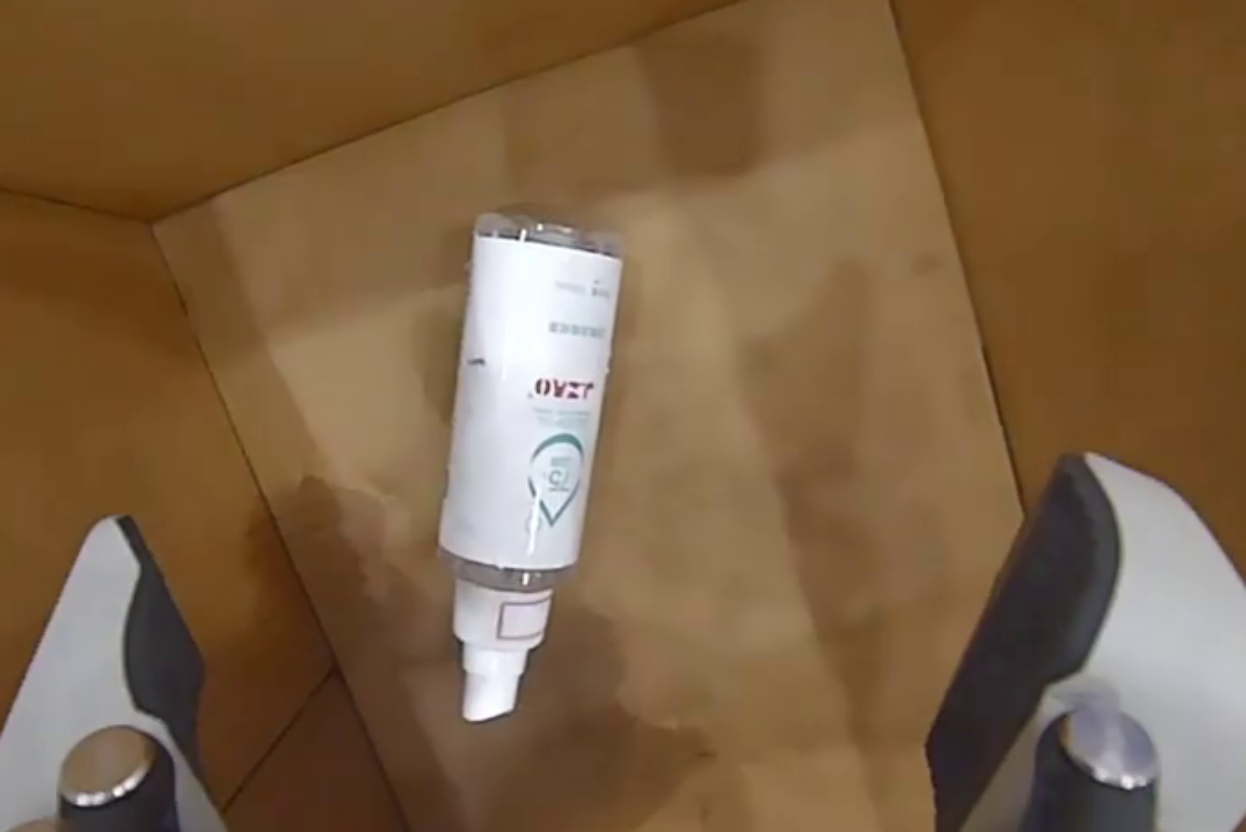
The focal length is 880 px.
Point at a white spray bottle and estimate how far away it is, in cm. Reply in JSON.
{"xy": [532, 401], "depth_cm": 21.8}
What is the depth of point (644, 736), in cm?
27.6
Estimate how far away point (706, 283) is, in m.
0.250
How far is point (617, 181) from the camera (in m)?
0.244
